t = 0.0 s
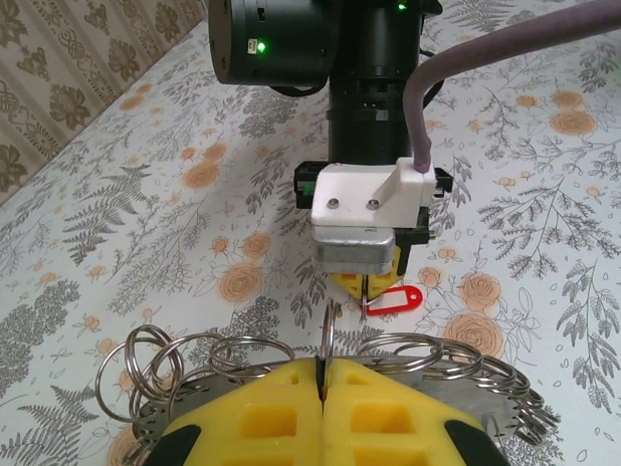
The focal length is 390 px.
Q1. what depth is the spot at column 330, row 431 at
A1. Roughly 62 mm.

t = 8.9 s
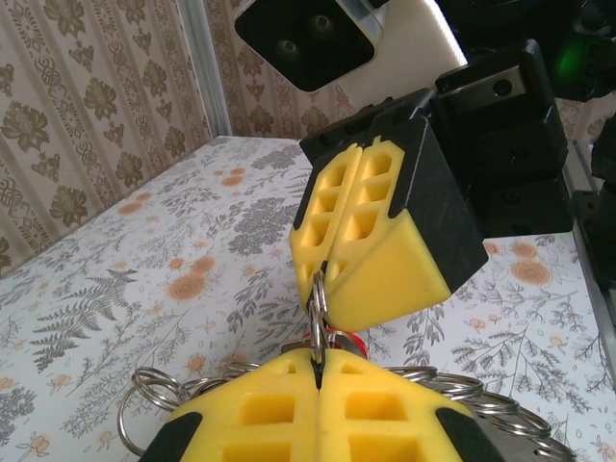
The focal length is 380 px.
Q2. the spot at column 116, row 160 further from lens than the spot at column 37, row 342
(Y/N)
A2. Y.

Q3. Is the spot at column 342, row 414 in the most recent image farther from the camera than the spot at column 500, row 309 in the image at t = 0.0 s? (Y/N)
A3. N.

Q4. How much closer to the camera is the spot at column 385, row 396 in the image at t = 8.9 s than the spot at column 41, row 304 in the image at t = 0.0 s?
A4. 316 mm.

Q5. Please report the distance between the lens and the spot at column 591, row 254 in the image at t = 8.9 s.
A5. Roughly 426 mm.

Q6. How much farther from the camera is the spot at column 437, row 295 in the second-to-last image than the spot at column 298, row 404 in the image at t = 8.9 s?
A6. 233 mm.

